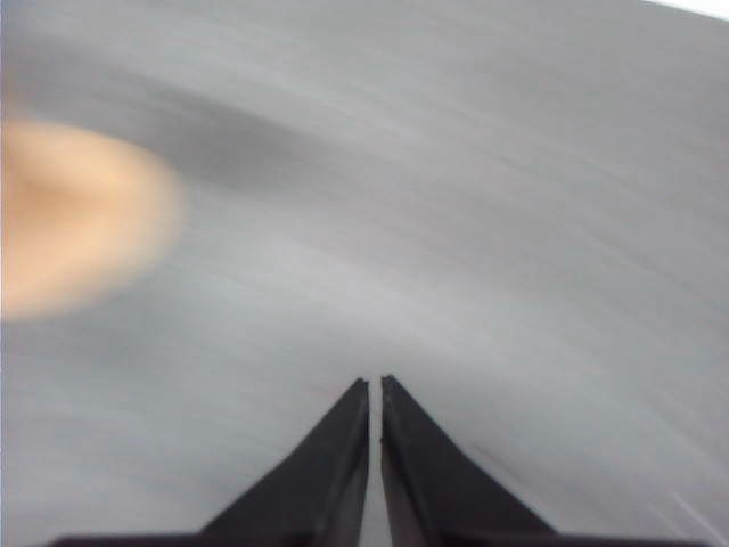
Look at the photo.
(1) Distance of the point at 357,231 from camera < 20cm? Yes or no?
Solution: no
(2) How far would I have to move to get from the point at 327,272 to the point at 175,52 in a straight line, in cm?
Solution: The point at 327,272 and the point at 175,52 are 25.0cm apart.
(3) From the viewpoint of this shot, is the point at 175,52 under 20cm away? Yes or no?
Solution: no
